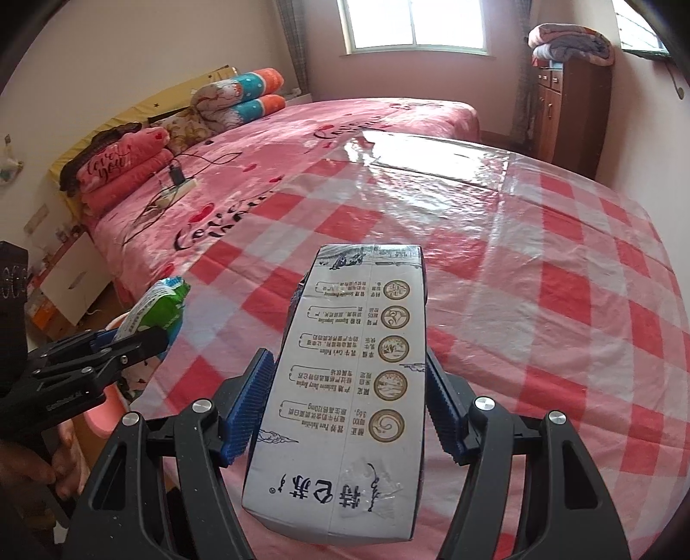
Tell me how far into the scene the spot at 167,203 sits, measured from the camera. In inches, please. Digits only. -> 28.7
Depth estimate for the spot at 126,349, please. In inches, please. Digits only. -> 4.7
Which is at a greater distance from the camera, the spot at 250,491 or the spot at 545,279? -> spot at 545,279
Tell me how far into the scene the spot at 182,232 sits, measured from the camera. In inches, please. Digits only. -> 22.0
